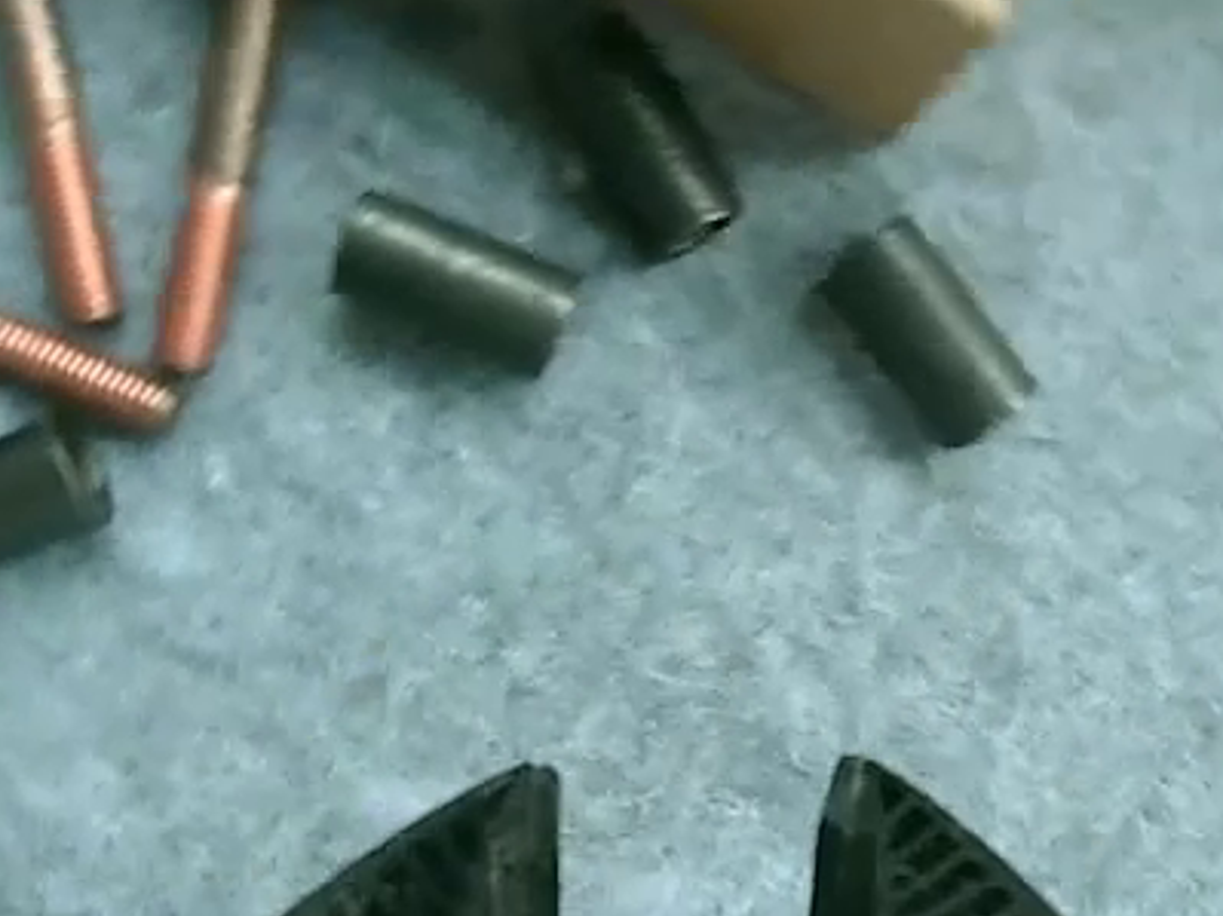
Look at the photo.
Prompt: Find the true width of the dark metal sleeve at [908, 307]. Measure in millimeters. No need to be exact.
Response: 17

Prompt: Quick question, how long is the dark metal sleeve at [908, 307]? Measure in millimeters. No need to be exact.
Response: 35

